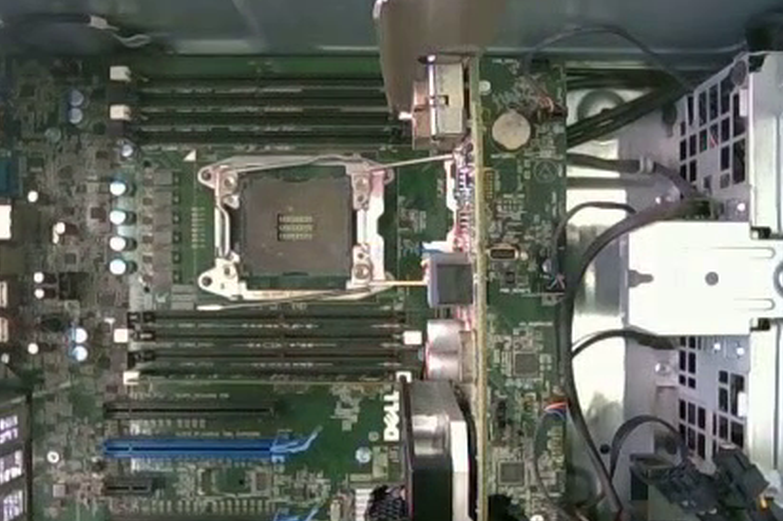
### Let's figure out how wide the CPU socket is. (Unit: cm) Format: JSON
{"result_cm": 8.5}

